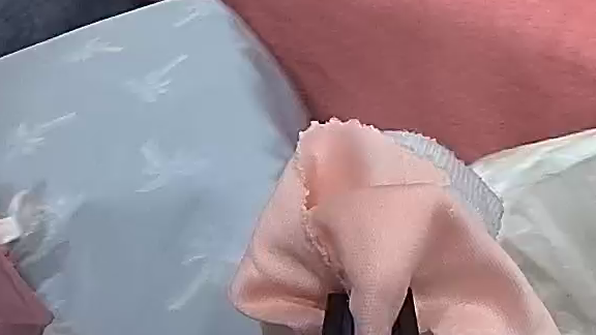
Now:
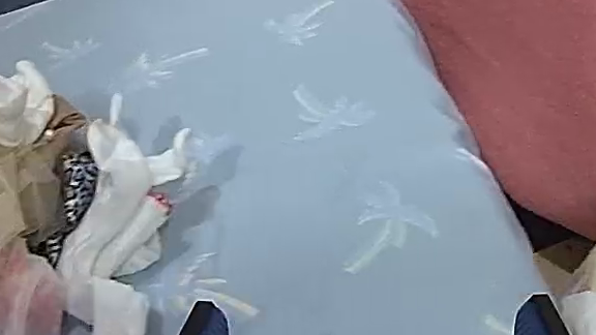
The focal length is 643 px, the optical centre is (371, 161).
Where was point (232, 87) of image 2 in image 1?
[91, 147]
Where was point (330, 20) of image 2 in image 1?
[182, 74]
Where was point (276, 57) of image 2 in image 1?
[131, 115]
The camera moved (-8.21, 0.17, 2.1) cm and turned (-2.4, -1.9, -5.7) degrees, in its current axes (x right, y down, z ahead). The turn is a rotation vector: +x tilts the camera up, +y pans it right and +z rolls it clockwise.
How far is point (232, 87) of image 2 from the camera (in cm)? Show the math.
Match in image 1: (91, 147)
Lens distortion: too large to triangulate
Depth by eye ~ 36.8 cm
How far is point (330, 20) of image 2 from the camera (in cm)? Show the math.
Match in image 1: (182, 74)
Lens distortion: too large to triangulate
Depth by eye ~ 40.9 cm
